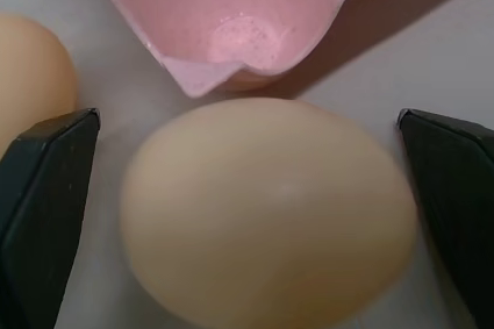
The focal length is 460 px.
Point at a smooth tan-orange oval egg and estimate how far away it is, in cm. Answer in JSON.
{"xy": [270, 216], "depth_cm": 6.8}
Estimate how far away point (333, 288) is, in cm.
6.8
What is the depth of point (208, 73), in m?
0.083
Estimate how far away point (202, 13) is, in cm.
10.9
